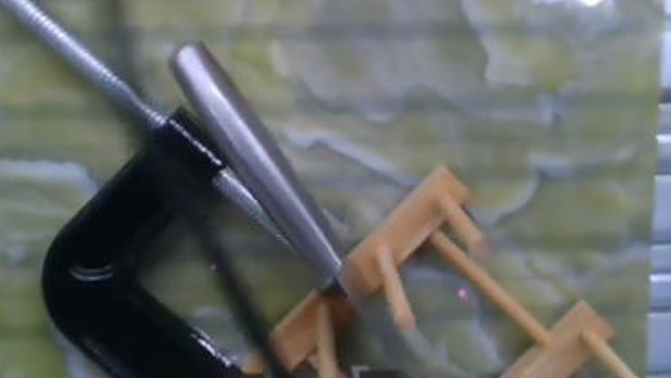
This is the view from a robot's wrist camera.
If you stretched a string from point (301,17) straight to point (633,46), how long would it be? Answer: 18.0 cm
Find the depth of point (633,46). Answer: 44.9 cm
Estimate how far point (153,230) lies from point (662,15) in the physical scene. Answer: 29.6 cm
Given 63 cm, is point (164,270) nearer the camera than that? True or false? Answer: True
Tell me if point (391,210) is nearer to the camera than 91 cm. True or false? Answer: True
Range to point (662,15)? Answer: 44.7 cm
